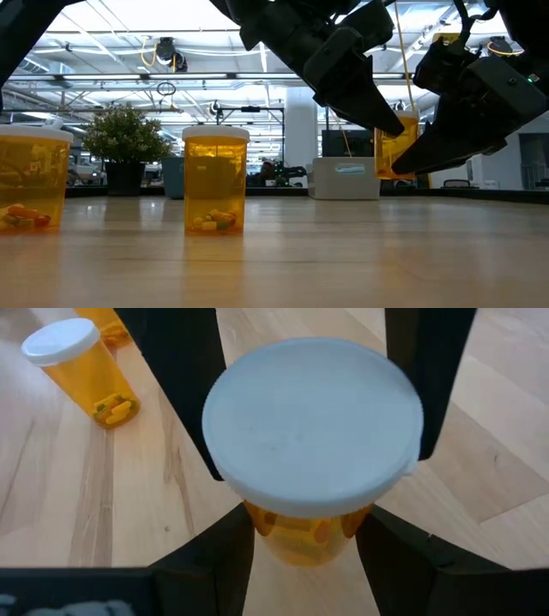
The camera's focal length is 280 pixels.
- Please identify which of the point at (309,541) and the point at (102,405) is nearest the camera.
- the point at (309,541)
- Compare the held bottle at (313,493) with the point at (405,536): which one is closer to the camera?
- the held bottle at (313,493)
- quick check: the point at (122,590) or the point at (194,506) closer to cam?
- the point at (122,590)
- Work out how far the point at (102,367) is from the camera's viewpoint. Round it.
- 7 inches
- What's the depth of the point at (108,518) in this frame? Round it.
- 7 inches
